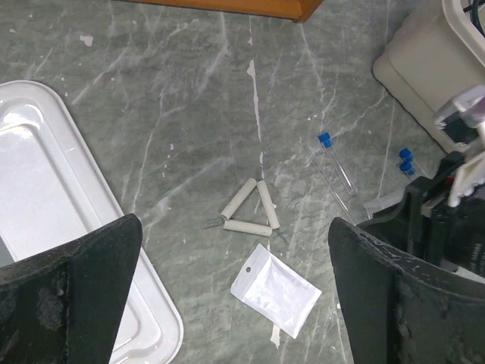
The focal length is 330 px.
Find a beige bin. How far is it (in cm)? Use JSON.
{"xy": [438, 60], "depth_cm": 36.5}
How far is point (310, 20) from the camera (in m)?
0.431
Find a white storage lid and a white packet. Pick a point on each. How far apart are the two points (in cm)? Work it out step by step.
White storage lid: pixel (5, 144), depth ≈ 28.0 cm
White packet: pixel (268, 287), depth ≈ 35.1 cm
Gap in the image plane ≈ 27.4 cm
Depth gap = 35.1 − 28.0 = 7.1 cm
Total distance = √(gap in the image plane² + depth gap²) = √(27.4² + 7.1²) = 28.3 cm
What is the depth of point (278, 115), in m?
0.393
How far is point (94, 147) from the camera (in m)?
0.316
